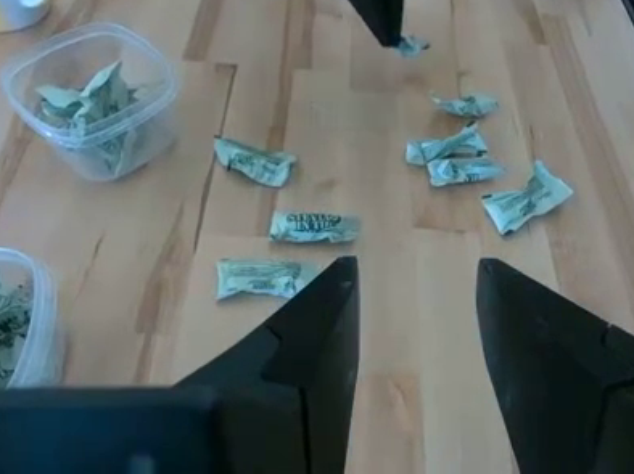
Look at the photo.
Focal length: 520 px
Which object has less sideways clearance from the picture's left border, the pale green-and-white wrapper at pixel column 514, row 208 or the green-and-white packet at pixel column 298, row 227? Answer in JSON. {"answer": "the green-and-white packet"}
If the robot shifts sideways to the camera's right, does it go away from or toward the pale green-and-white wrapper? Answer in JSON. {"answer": "toward"}
